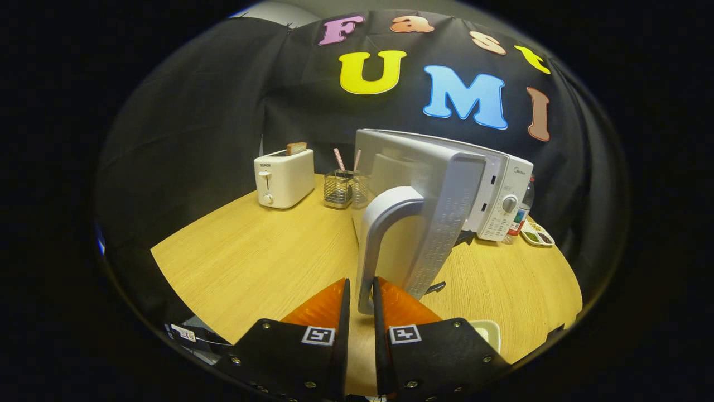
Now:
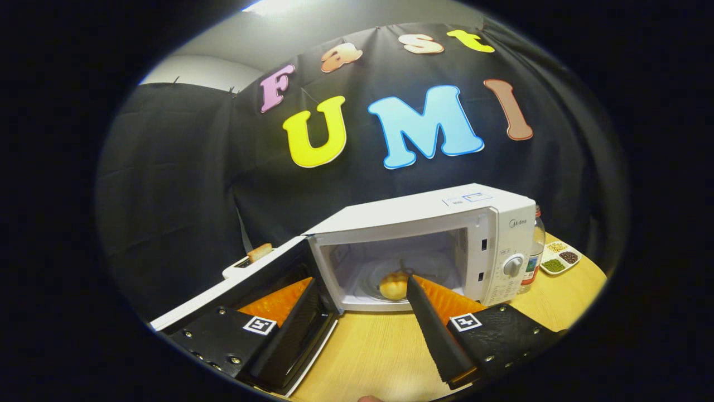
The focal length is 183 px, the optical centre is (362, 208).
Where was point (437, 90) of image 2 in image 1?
[487, 77]
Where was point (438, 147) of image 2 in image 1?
[471, 114]
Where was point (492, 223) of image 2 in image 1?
[503, 165]
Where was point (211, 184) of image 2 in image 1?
[247, 95]
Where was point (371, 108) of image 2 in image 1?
[427, 68]
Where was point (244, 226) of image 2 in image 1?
[263, 135]
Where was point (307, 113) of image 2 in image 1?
[366, 54]
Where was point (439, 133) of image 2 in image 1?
[475, 105]
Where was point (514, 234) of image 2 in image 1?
[515, 178]
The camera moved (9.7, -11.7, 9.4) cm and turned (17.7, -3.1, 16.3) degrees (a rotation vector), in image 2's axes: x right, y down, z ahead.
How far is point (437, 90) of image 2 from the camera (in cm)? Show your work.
Match in image 1: (487, 77)
Lens distortion: too large to triangulate
Depth ≈ 46.3 cm
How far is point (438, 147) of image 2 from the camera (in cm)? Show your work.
Match in image 1: (471, 114)
Lens distortion: too large to triangulate
Depth ≈ 51.8 cm
